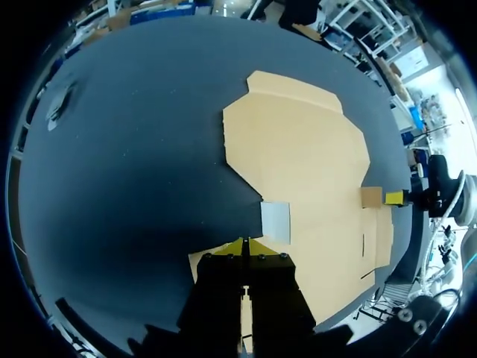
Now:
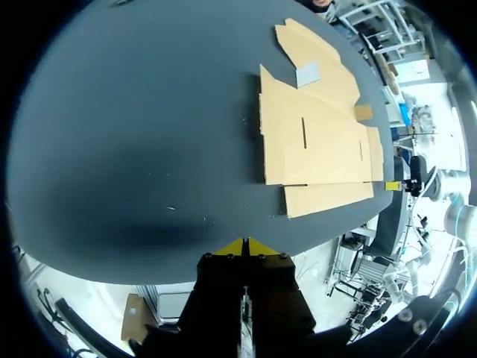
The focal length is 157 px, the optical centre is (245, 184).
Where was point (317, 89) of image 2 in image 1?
[298, 216]
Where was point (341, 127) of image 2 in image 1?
[333, 244]
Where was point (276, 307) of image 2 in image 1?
on the gripper
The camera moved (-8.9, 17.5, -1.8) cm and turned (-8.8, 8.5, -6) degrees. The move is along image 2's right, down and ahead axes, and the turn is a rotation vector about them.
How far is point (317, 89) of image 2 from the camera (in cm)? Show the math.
Same point in image 1: (298, 216)
Lens distortion: too large to triangulate
Depth ~ 20.9 cm
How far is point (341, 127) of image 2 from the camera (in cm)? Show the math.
Same point in image 1: (333, 244)
Lens distortion: too large to triangulate
Depth ~ 23.8 cm
